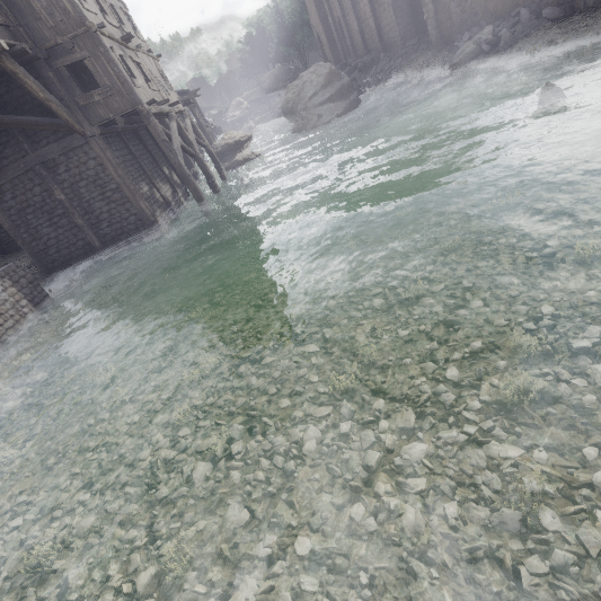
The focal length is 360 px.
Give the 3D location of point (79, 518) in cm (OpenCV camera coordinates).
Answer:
(-260, 257, 456)

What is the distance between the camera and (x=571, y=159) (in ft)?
22.0

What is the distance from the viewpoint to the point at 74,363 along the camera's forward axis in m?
8.30

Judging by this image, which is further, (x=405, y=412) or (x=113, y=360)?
(x=113, y=360)

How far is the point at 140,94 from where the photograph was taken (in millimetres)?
14692

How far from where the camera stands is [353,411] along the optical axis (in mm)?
4164

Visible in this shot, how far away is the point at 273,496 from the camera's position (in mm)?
3724

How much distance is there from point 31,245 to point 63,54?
758cm

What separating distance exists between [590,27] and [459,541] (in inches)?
676

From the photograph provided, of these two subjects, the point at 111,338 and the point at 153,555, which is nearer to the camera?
the point at 153,555

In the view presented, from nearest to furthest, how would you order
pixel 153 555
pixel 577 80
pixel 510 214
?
1. pixel 153 555
2. pixel 510 214
3. pixel 577 80

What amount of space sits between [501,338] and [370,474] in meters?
2.16

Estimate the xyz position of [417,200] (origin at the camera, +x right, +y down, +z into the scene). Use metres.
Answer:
(2.82, -2.41, 8.36)

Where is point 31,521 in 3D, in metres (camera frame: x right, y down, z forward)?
(-3.33, 2.74, 4.83)

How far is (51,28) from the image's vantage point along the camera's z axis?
510 inches

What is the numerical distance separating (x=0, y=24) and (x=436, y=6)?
22653 mm

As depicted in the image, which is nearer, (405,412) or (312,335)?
(405,412)

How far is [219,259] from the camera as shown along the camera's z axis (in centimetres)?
1057

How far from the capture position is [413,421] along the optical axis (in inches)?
147

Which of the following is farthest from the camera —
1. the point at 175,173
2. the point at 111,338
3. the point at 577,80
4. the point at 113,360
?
the point at 175,173

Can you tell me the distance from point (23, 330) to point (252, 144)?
25932 millimetres

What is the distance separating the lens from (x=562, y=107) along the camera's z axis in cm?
878

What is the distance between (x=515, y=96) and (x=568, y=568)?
13.5 m
